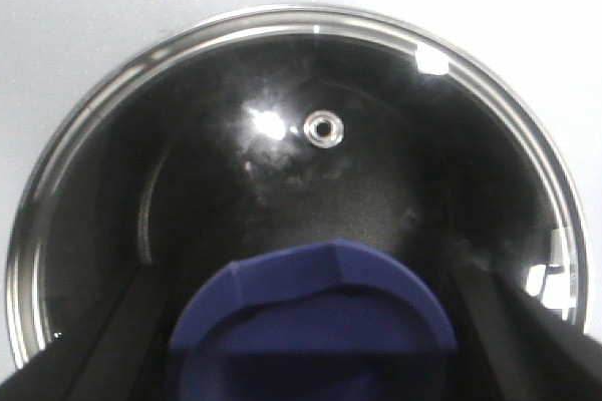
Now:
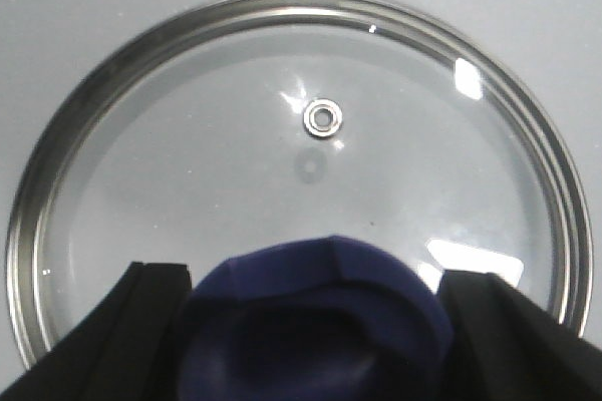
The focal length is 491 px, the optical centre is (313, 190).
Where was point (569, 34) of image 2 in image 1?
out of view
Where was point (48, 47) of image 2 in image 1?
out of view
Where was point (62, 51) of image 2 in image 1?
out of view
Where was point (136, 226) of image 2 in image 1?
out of view
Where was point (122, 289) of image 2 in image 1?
on the gripper
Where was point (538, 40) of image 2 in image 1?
out of view
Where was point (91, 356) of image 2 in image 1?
on the gripper
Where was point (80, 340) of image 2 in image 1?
on the gripper
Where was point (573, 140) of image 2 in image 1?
out of view
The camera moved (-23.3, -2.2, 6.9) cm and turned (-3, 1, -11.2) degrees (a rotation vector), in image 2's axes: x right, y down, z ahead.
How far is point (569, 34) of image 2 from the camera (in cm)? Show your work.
Match in image 1: out of view, so can't triangulate
Depth: about 14.6 cm
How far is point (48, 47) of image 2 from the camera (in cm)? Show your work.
Match in image 1: out of view, so can't triangulate
Depth: about 14.3 cm
